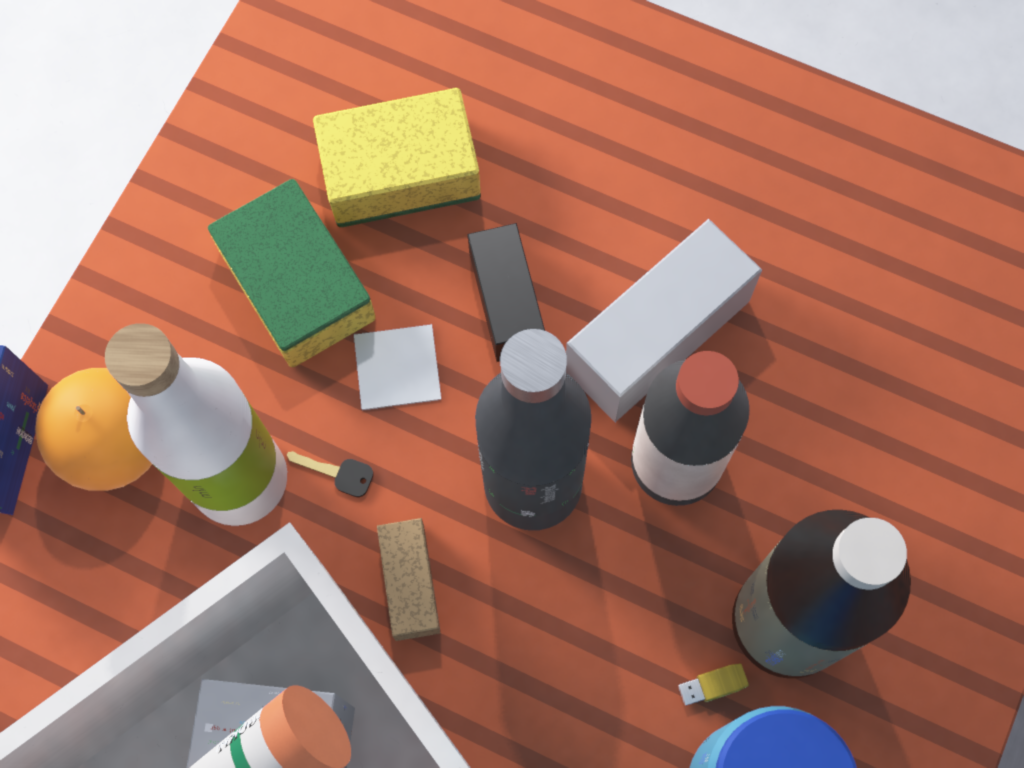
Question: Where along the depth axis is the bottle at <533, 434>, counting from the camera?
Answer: ~68.9 cm

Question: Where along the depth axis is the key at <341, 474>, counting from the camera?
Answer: ~85.7 cm

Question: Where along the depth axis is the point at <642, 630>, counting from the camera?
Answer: ~83.0 cm

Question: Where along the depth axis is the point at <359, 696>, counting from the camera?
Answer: ~81.8 cm

